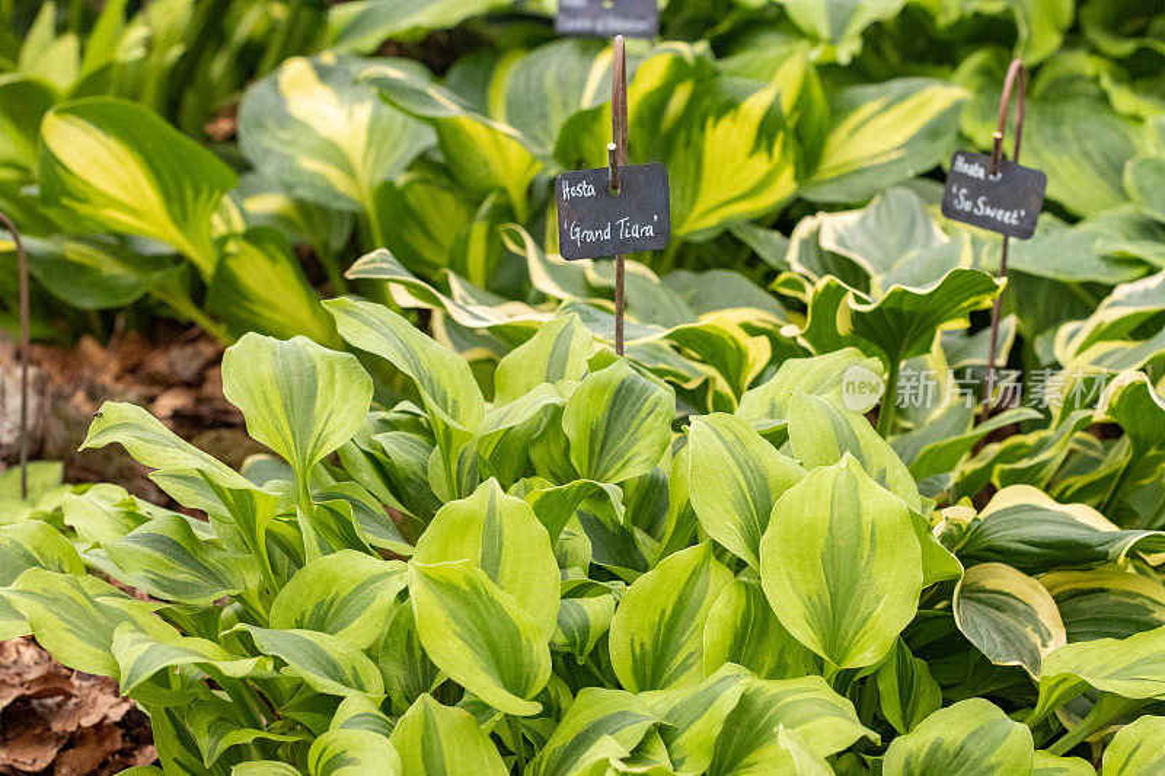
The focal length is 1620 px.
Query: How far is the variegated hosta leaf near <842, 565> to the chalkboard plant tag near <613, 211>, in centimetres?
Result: They're about 29.1 cm apart.
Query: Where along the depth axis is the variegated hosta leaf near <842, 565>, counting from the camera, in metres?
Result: Looks like 0.845 m.
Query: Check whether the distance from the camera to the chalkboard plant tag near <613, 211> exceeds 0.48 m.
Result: yes
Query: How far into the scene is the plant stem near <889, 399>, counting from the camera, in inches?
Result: Close to 44.2 in.
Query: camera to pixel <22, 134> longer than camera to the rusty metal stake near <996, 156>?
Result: yes
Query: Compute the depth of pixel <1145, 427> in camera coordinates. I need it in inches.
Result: Roughly 40.5 in from the viewpoint.
